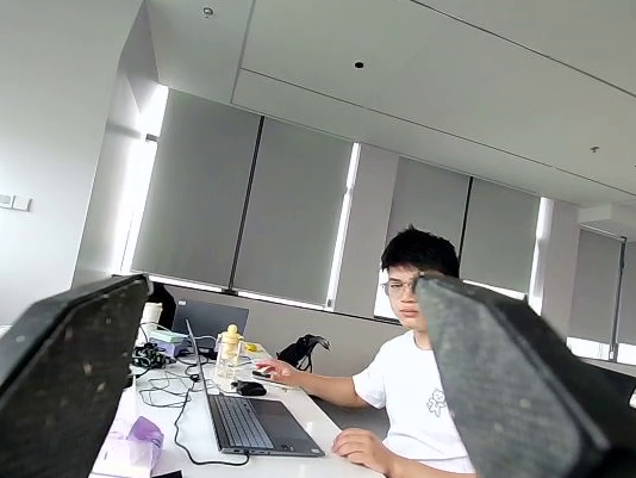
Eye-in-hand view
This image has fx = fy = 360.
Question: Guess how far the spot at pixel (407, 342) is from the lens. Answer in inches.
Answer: roughly 41.0in

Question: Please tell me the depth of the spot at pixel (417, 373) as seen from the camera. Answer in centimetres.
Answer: roughly 96.7cm

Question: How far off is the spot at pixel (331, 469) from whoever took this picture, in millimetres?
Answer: roughly 736mm

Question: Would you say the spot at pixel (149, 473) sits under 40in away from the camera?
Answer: yes

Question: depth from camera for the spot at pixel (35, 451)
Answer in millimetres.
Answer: roughly 55mm

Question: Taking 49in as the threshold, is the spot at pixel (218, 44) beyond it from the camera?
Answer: yes

